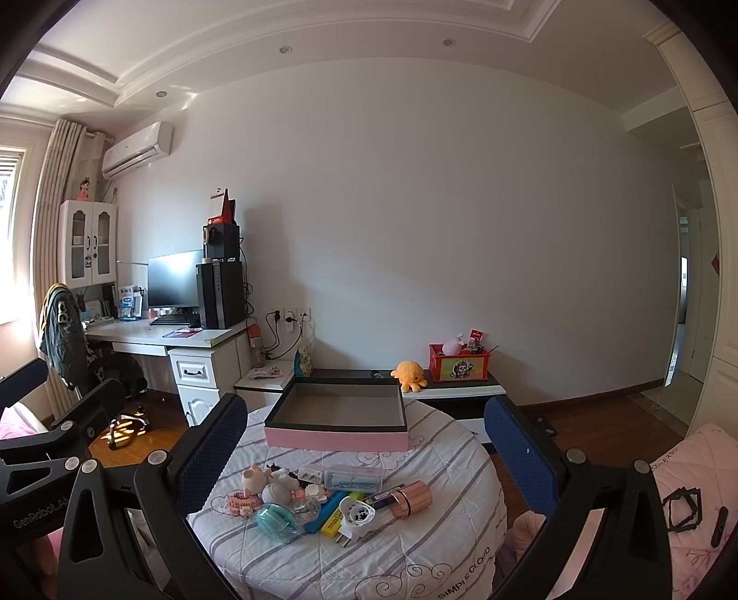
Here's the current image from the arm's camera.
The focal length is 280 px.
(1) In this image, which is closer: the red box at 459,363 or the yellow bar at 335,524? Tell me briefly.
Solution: I'd say the yellow bar.
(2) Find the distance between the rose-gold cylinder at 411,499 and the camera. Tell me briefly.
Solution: 34 cm or so.
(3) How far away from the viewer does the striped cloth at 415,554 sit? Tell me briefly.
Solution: That's 27 cm.
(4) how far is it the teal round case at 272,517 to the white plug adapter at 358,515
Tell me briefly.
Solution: Roughly 12 cm in a straight line.
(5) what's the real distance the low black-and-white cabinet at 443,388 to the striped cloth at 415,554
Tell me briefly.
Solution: Somewhere around 127 cm.
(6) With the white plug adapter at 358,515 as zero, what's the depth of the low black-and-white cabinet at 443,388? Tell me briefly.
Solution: Roughly 115 cm.
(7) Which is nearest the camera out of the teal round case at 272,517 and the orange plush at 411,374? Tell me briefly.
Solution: The teal round case, I think.
